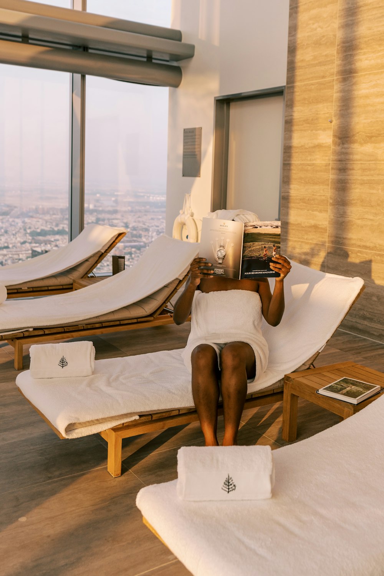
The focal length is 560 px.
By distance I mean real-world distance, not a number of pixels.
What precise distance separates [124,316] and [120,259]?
153 cm

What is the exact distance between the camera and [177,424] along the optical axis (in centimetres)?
248

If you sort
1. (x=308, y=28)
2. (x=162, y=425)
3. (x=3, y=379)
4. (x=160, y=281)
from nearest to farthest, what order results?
(x=162, y=425) → (x=3, y=379) → (x=160, y=281) → (x=308, y=28)

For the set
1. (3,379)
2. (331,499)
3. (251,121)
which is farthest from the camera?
(251,121)

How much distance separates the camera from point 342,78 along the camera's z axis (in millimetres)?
4723

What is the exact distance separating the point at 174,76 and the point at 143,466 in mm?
5668

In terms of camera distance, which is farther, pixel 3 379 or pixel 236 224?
pixel 3 379

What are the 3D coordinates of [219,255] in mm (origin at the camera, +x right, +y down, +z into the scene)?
(125, -149, 2557)

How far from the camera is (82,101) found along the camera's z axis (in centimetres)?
665

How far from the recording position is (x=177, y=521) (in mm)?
1505

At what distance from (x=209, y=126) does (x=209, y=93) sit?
38cm

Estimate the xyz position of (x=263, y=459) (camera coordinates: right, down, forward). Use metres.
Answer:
(0.21, 0.51, 1.67)

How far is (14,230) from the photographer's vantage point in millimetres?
6379

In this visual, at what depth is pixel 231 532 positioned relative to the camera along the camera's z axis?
1467mm

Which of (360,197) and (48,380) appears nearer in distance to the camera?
(48,380)

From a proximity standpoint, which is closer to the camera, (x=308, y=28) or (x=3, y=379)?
(x=3, y=379)

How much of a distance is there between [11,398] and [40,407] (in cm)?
84

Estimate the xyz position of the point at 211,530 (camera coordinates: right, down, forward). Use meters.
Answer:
(0.05, 0.64, 1.47)

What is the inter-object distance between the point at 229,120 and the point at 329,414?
14.5ft

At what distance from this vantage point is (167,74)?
689 centimetres

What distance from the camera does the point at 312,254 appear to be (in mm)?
5164

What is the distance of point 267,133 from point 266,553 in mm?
5204

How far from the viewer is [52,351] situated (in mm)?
2605
